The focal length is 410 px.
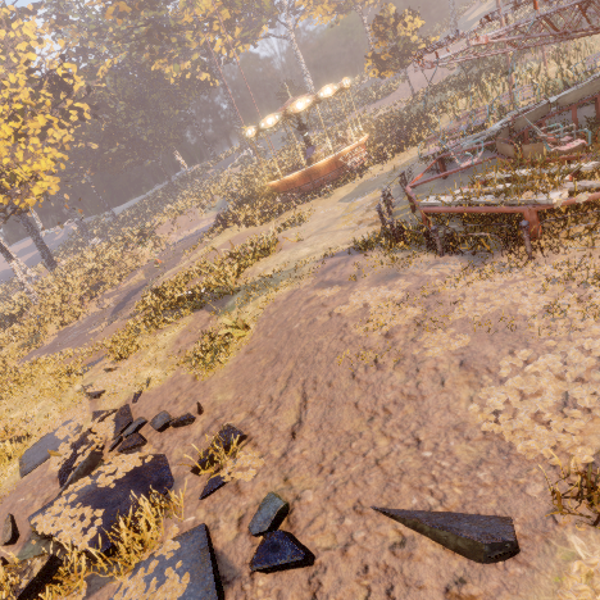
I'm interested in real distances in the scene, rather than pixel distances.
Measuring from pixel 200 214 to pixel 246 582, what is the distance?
42.8 meters

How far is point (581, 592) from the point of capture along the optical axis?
3340mm

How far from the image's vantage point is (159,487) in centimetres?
657

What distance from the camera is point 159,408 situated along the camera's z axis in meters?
9.25

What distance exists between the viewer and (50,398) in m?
12.1

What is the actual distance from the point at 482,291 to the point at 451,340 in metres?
1.46

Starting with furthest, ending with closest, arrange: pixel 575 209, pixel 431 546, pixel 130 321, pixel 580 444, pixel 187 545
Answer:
1. pixel 130 321
2. pixel 575 209
3. pixel 187 545
4. pixel 580 444
5. pixel 431 546

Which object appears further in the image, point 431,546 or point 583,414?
point 583,414

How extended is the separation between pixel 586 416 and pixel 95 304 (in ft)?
93.2

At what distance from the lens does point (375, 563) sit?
13.7 ft

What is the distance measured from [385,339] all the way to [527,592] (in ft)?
14.3

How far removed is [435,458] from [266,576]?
98.0 inches

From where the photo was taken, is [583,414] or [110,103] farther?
[110,103]

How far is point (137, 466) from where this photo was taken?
7.28 meters

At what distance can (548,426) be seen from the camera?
4.93 m

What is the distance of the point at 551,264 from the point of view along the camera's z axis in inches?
294

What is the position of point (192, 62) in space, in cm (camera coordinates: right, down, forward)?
(-1860, -4034, 7249)

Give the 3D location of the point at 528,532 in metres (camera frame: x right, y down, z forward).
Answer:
(2.18, 2.24, 3.94)

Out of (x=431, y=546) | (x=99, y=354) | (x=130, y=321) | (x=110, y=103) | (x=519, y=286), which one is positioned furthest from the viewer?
(x=110, y=103)

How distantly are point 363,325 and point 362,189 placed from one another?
14.5 metres

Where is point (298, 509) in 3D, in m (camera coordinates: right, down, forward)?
(-0.03, 2.75, 5.17)

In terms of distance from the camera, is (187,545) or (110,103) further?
(110,103)

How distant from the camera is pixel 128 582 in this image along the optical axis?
16.6 ft
